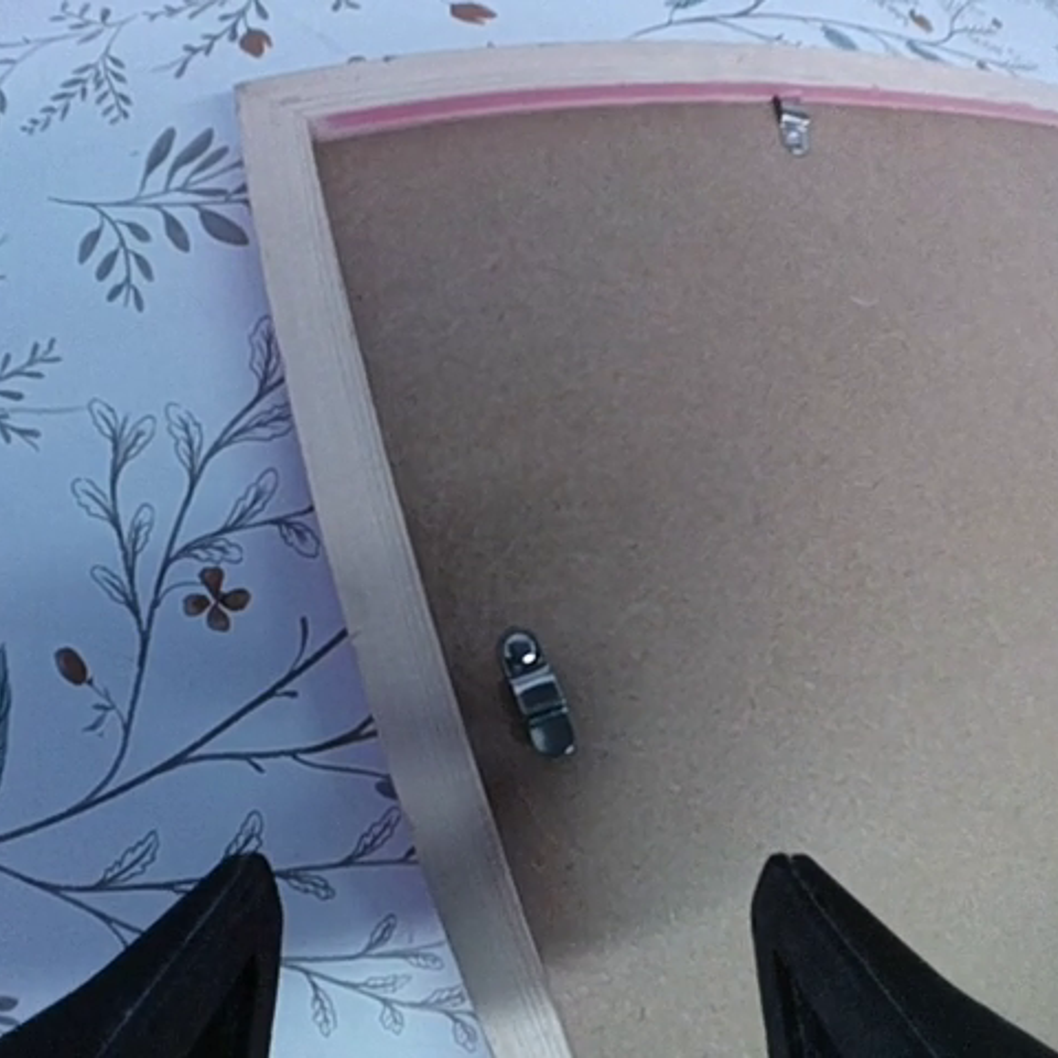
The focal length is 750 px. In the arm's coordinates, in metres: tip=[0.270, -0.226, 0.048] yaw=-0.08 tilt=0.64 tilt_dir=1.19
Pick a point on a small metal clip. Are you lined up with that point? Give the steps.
Small metal clip: pixel (538, 699)
Spot straight below the gripper: (483, 846)
Error right in the picture ≈ 0.011 m
Error up in the picture ≈ 0.026 m
Picture right, in the arm's axes = (cos(yaw), sin(yaw)) = (cos(-0.08), sin(-0.08)) = (0.997, -0.080)
Picture up, in the arm's axes = (-sin(yaw), cos(yaw)) = (0.080, 0.997)
Move = error right × picture right + error up × picture up = 0.011 × (0.997, -0.080) + 0.026 × (0.080, 0.997) = (0.013, 0.025) m
New position = tip + move = (0.270, -0.226) + (0.013, 0.025) = (0.283, -0.201) m
Distance to move = √(0.013² + 0.025²) = 0.028 m
Lined up (within 0.02 m)? 0.028 ≥ 0.02, so no
